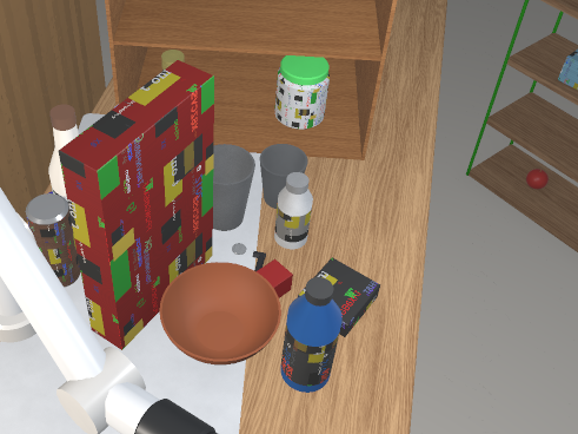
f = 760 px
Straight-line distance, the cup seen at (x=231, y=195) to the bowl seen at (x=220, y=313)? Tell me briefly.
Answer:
Around 6 inches.
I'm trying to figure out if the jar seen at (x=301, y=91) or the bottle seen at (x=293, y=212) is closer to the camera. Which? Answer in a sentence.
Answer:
That would be the bottle.
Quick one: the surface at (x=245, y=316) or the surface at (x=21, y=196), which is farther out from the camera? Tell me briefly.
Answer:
Probably the surface at (x=21, y=196).
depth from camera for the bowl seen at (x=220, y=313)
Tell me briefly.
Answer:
Approximately 39 inches.
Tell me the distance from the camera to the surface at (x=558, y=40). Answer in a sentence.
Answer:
Its depth is about 87 inches.
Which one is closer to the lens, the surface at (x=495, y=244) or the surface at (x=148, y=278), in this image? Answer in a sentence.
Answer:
The surface at (x=148, y=278) is nearer the lens.
